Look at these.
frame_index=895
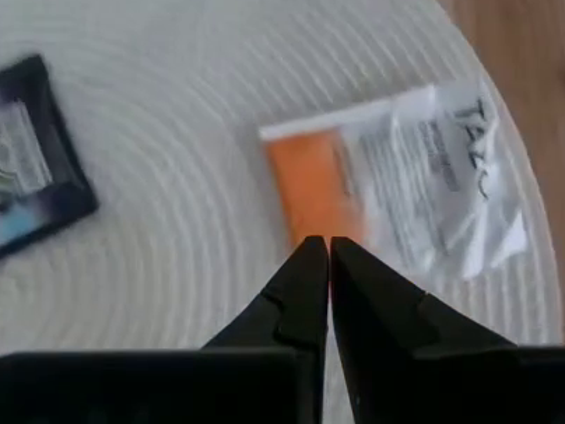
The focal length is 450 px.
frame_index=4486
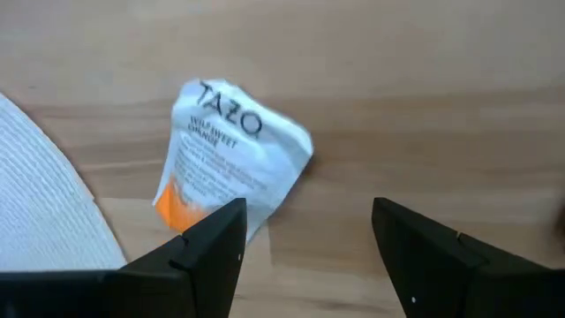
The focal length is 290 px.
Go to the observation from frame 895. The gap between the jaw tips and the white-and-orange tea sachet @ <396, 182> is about 2.2 inches.
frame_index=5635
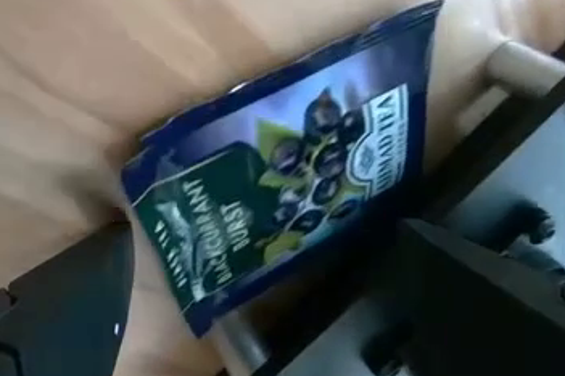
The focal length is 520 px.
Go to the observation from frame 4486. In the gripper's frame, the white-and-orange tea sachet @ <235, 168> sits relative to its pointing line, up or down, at 0.4 inches up.
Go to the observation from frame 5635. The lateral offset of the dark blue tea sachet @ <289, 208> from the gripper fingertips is 0.1 inches right.
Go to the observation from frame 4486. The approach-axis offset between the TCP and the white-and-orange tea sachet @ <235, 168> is 0.7 inches.
